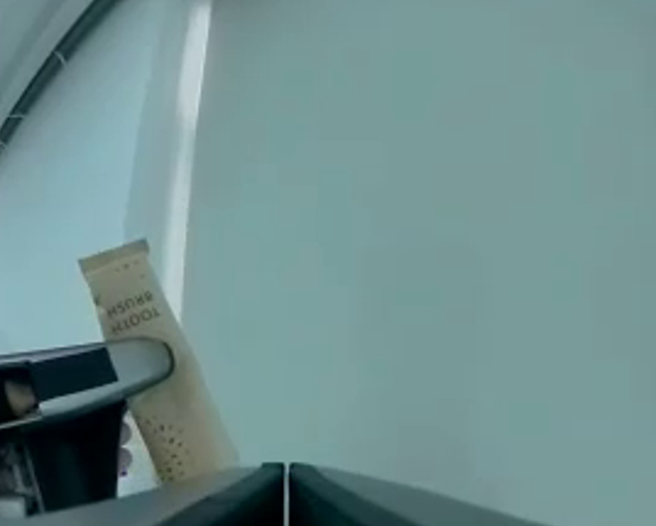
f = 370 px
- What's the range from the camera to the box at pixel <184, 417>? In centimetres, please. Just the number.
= 18.4
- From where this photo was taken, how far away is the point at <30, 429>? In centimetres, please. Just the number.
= 12.8
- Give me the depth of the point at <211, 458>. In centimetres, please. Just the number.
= 17.8
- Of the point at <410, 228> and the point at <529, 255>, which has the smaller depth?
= point at <529, 255>
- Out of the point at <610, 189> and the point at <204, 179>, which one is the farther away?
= point at <204, 179>
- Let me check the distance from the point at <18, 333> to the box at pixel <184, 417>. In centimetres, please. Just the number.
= 134.0
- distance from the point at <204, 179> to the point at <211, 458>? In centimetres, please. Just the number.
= 84.9
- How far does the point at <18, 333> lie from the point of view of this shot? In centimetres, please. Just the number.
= 103.7
